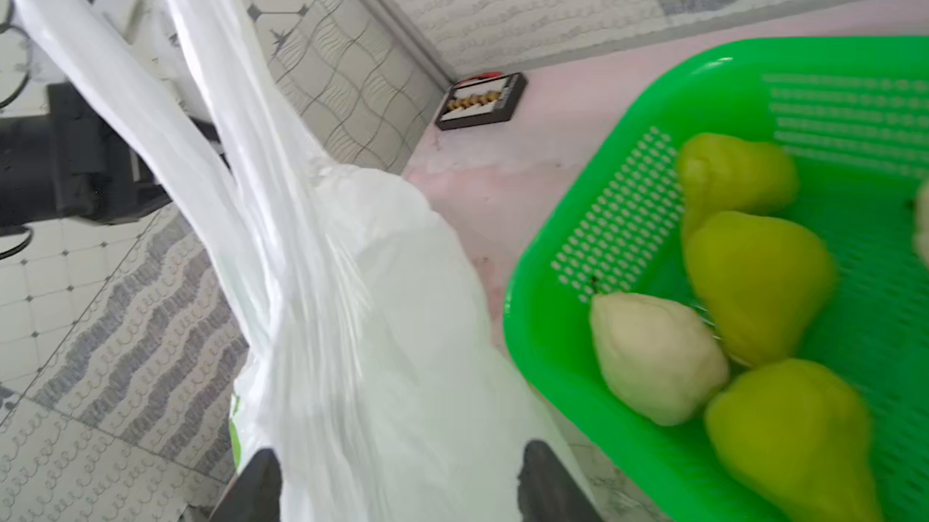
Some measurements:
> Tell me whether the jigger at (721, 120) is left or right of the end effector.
no jigger in this image
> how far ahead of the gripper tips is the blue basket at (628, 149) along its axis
no blue basket visible
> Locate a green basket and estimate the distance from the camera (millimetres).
(575, 246), 374 millimetres
